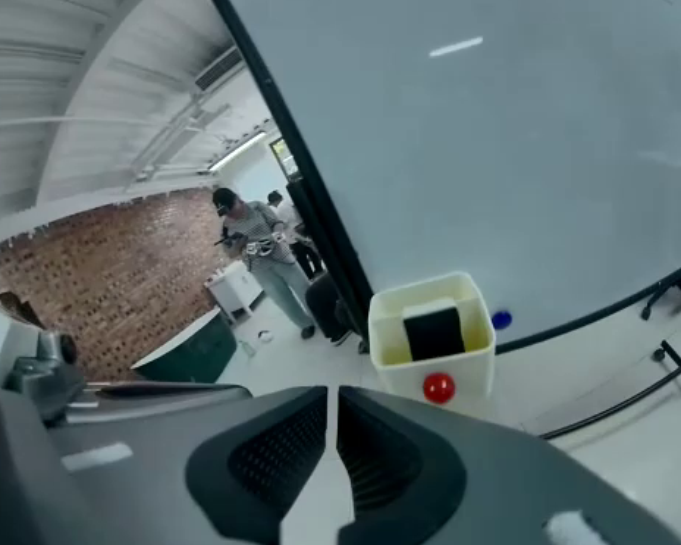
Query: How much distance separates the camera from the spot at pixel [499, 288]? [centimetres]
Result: Somewhere near 24.6cm.
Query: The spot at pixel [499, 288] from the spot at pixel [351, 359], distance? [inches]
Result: Just about 58.0in.
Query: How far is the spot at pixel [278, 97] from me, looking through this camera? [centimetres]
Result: It's about 18.9cm away.
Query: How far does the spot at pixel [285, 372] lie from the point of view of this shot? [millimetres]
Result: It's about 1791mm away.
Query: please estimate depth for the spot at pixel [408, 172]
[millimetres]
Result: The depth is 207mm.
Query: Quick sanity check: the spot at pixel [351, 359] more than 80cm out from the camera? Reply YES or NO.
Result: YES
